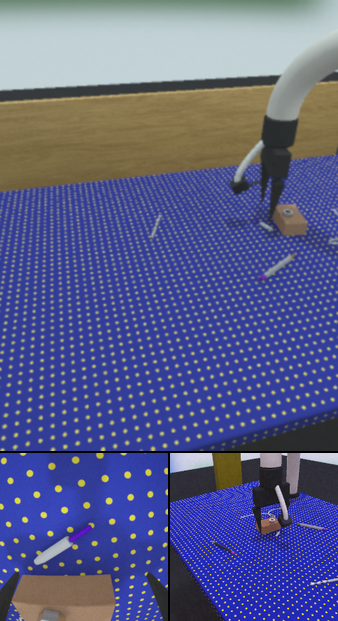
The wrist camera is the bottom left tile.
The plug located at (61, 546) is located 2.7 centimeters from the end effector's fingertips.
